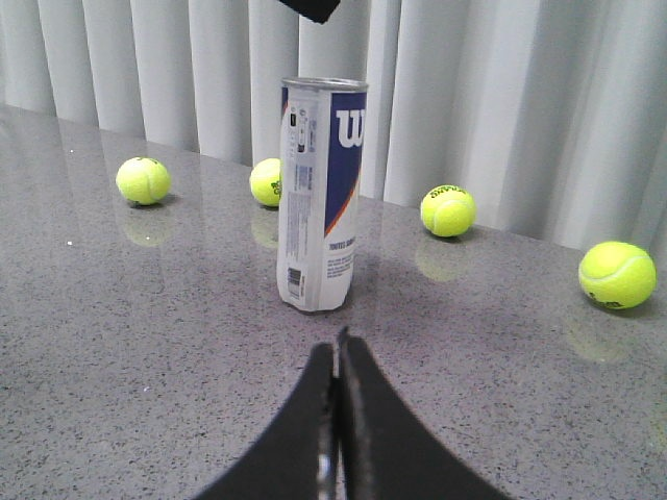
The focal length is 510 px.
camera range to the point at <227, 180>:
840 millimetres.
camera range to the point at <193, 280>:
542 millimetres.
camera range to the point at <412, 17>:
661 millimetres.
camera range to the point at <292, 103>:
396 millimetres.
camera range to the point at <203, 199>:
758 millimetres.
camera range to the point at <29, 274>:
541 millimetres.
